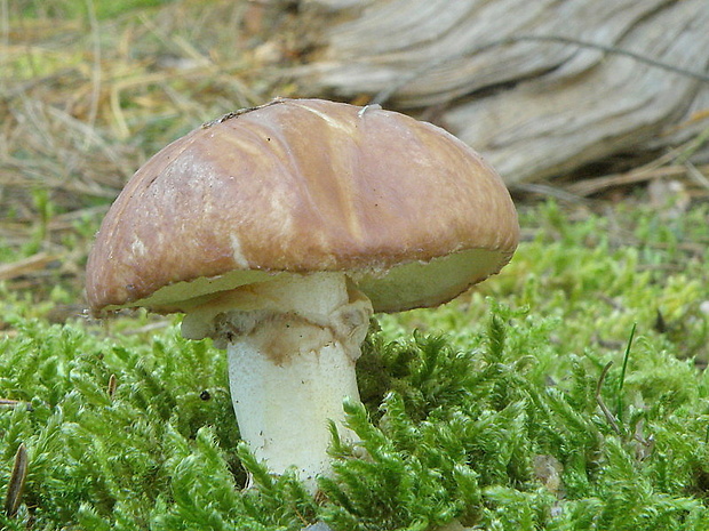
> Could you check which is nearer to the camera, the mushroom located at (299, 250) or the mushroom stem located at (293, 364)?
The mushroom
> Teleop here, how wide is the mushroom located at (299, 250) so I can set the jaws? A rough figure will do.
79 mm
